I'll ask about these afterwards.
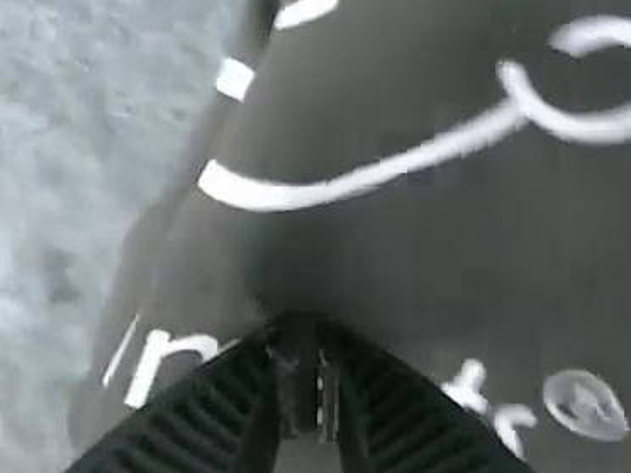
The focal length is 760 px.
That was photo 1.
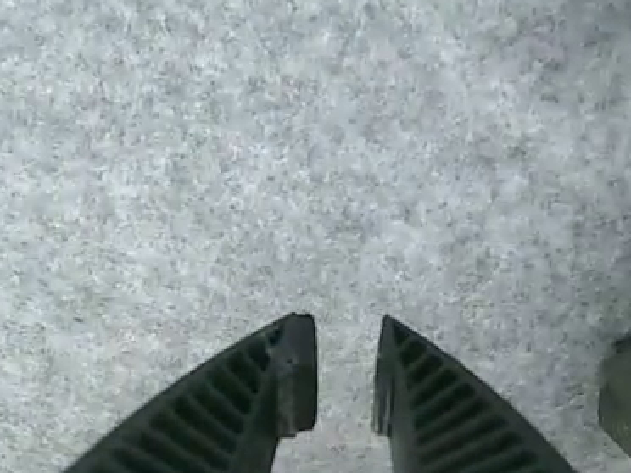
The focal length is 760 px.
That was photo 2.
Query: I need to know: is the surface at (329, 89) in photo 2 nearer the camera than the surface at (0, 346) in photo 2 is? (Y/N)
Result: Y
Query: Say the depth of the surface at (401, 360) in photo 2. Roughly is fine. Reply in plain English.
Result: That's 121 millimetres.
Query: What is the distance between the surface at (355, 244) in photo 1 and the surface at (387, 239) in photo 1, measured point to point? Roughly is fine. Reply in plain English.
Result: Best guess: 5 millimetres.
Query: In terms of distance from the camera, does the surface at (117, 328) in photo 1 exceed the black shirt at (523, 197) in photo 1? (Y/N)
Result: Y
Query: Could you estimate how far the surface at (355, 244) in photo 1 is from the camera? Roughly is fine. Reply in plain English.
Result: It's about 124 millimetres away.
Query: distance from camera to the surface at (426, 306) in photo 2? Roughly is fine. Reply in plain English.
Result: Somewhere near 222 millimetres.
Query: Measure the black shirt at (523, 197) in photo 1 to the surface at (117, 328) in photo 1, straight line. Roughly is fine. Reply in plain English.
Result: Straight line: 74 millimetres.
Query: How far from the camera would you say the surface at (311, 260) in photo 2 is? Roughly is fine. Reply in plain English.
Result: Depth: 218 millimetres.
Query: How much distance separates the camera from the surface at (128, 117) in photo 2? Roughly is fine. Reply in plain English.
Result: 203 millimetres from the camera.
